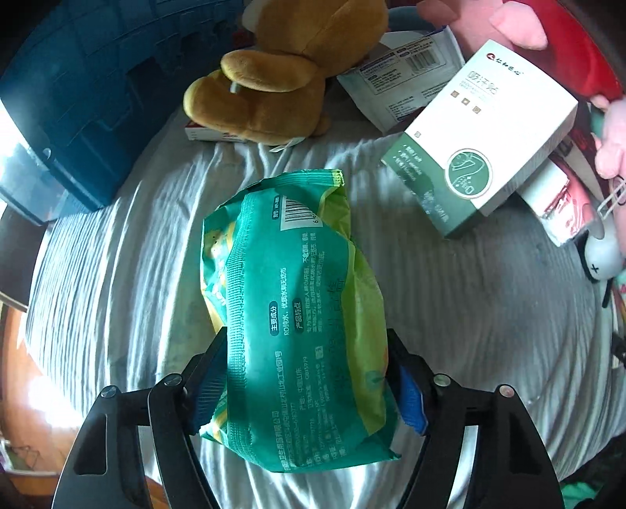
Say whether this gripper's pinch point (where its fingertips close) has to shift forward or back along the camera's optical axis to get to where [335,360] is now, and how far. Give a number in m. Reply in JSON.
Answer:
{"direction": "back", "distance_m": 0.045}

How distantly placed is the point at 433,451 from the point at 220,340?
0.303 ft

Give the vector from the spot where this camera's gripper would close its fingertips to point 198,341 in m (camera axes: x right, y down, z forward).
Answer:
(-0.079, 0.018, 0.025)

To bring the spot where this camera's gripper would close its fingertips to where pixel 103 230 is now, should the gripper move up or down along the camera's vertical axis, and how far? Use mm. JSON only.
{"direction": "up", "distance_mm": 82}

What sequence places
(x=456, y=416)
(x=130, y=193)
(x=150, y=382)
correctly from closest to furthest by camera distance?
(x=456, y=416) < (x=150, y=382) < (x=130, y=193)

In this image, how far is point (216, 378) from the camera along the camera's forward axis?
0.284ft

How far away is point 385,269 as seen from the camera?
141mm

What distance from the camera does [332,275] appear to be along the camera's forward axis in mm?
95

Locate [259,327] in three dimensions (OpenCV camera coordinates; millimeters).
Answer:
(-19, 23, 90)

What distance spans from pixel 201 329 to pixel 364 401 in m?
0.126

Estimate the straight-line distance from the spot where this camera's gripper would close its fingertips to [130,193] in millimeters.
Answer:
259

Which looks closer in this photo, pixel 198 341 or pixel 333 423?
pixel 333 423

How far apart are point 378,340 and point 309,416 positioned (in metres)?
0.040

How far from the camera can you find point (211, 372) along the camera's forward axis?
0.084 m

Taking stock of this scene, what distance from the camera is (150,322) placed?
0.164m

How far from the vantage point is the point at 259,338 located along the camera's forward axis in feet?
0.292

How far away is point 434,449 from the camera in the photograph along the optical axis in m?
0.044

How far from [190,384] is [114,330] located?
177 mm

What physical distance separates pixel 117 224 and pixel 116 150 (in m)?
0.090

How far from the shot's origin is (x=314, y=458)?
72 mm

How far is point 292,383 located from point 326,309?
0.031 m

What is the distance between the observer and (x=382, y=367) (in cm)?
8.6

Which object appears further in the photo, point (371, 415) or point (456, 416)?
point (371, 415)

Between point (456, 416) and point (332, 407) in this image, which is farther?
point (332, 407)

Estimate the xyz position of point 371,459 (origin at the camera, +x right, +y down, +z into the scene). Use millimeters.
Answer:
(27, 82, 77)

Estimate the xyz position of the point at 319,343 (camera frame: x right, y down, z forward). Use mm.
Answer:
(4, 28, 86)

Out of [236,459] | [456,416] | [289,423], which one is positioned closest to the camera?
[456,416]
